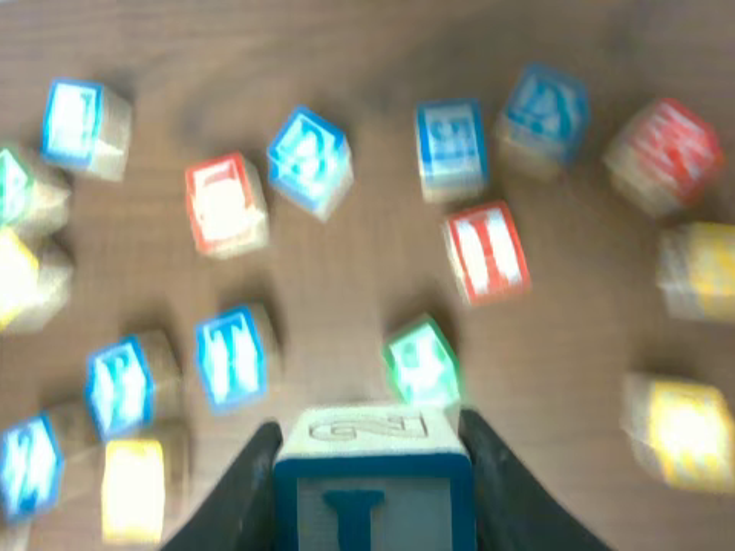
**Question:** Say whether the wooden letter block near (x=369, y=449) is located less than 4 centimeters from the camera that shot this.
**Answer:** no

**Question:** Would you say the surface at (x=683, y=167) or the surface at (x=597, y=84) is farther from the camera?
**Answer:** the surface at (x=597, y=84)

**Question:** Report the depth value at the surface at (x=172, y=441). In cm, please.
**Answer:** 26 centimeters

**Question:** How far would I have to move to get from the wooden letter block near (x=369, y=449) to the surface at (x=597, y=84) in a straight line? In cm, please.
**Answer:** 26 centimeters

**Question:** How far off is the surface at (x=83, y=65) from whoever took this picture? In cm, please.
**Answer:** 29 centimeters

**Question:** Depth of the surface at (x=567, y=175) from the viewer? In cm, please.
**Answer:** 26 centimeters

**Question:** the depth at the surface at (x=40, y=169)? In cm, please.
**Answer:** 27 centimeters

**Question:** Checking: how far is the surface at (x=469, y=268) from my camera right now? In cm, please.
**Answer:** 24 centimeters

